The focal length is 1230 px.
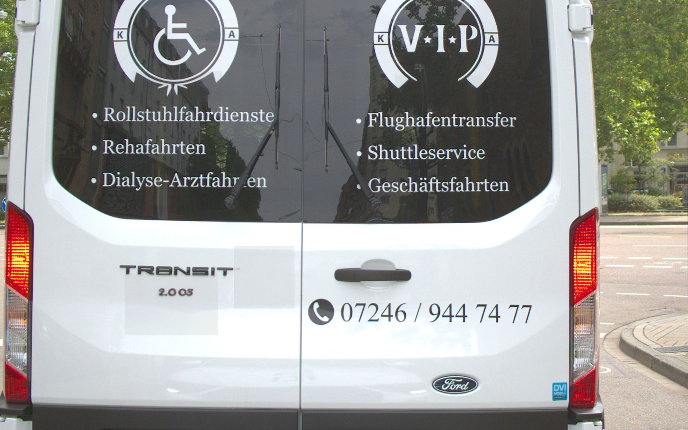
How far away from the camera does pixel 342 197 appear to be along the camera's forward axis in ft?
12.4

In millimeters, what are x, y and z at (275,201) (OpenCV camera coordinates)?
(-205, -28, 3786)

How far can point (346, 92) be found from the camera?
12.4ft

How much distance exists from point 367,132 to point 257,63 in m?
0.44

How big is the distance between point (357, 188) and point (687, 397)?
622cm

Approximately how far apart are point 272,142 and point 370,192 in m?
0.34

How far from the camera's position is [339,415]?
371 centimetres

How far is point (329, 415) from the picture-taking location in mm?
3703

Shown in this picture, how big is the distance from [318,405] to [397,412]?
0.80 ft

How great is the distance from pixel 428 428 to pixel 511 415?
10.6 inches

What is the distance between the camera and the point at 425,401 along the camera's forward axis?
375 cm

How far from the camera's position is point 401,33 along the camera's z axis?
12.5ft

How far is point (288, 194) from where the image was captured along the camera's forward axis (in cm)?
377

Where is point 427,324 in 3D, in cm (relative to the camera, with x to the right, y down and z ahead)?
(26, 34, 373)

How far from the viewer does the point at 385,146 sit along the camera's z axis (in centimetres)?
379

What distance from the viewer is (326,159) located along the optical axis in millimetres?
3743

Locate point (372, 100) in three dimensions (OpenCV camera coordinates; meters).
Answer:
(0.09, -0.34, 3.78)

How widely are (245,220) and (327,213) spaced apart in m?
0.25
